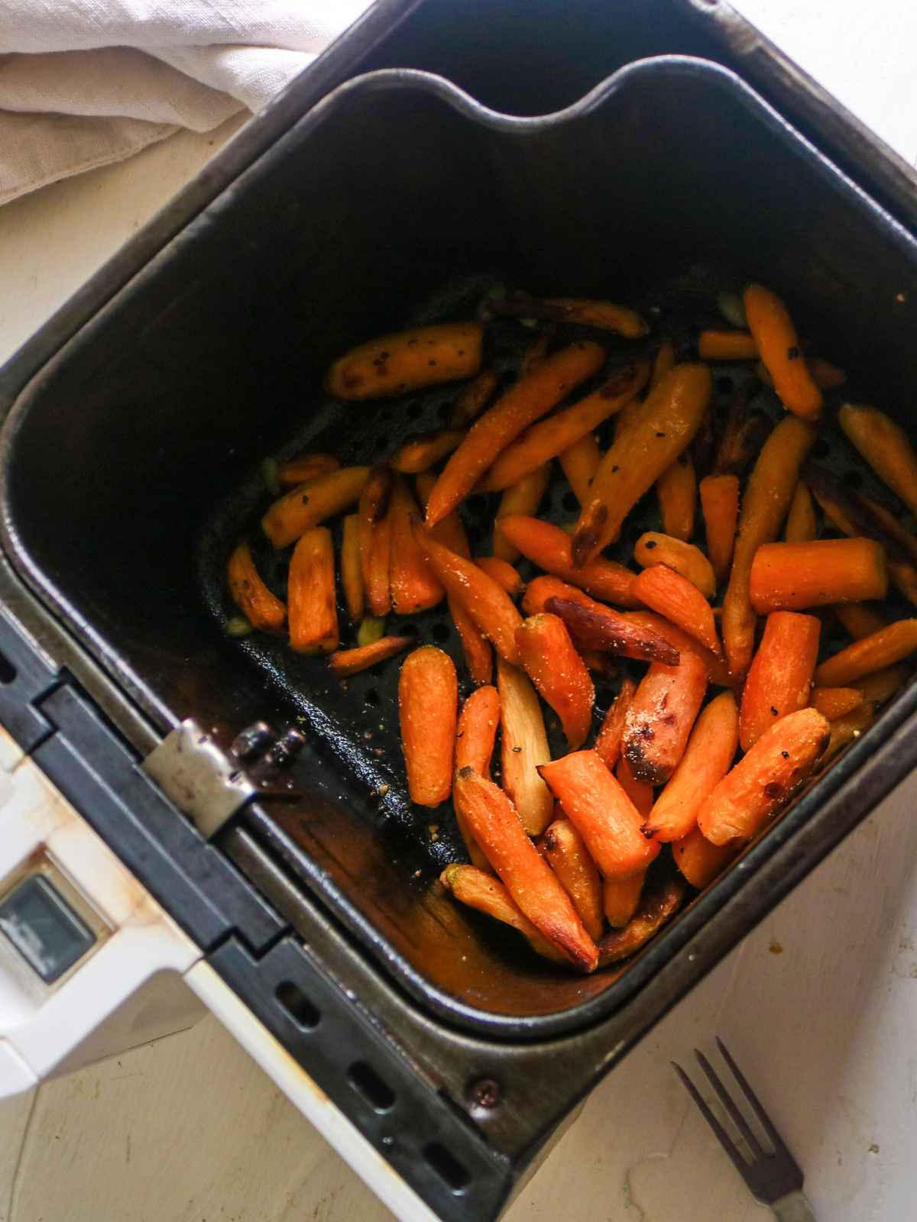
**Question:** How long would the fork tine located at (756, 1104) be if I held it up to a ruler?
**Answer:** The longest visible dimension of the fork tine located at (756, 1104) is 1.8 inches.

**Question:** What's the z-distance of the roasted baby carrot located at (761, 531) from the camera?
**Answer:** The picture puts the roasted baby carrot located at (761, 531) at a depth of 20.3 inches.

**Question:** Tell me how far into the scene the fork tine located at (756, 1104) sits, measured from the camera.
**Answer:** The estimated depth of the fork tine located at (756, 1104) from the camera is 20.2 inches.

